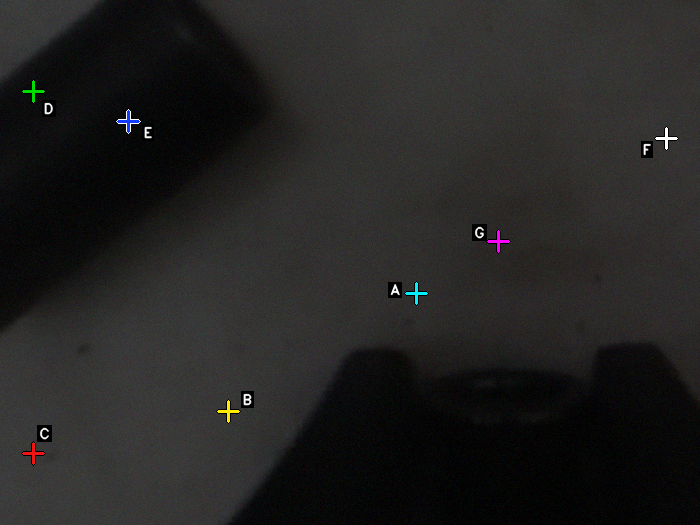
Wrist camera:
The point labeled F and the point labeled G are 1.8 cm apart.
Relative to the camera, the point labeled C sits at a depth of 12.3 cm.
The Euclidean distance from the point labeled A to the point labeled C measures 3.9 cm.
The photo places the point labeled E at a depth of 9.9 cm.
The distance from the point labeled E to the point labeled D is 0.8 cm.
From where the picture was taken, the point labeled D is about 10.0 cm away.
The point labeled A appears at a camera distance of 11.3 cm.
